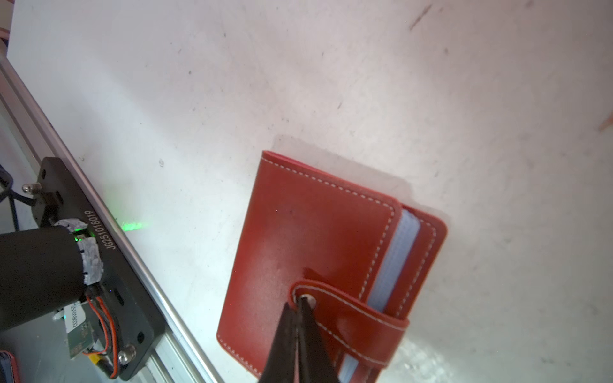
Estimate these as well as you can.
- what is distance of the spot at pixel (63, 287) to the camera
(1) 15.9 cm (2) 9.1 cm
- 1
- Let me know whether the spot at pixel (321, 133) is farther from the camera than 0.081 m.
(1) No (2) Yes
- 2
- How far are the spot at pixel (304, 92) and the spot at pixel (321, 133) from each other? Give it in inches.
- 0.9 in
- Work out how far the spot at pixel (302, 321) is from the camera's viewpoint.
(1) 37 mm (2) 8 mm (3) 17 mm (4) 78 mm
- 4
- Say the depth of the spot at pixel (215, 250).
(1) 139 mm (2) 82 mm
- 1
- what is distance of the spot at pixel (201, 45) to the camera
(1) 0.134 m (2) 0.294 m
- 1
